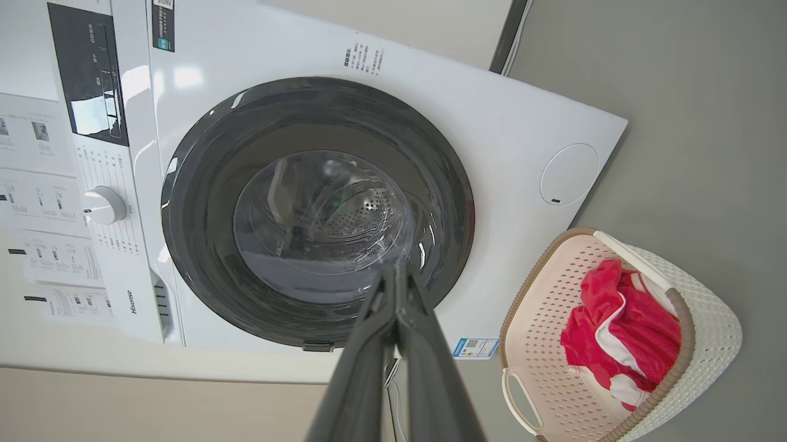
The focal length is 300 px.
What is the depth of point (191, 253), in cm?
45.5
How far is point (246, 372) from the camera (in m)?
1.281
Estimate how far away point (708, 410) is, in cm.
33.9
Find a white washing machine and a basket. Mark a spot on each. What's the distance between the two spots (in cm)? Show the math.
White washing machine: pixel (302, 154), depth: about 43.7 cm
Basket: pixel (580, 415), depth: about 44.4 cm
Gap in the image plane: about 57.1 cm
Depth gap = 44.4 - 43.7 = 0.7 cm
Distance = sqrt(gap in the image plane^2 + depth gap^2) = sqrt(57.1^2 + 0.7^2) = 57.1 cm
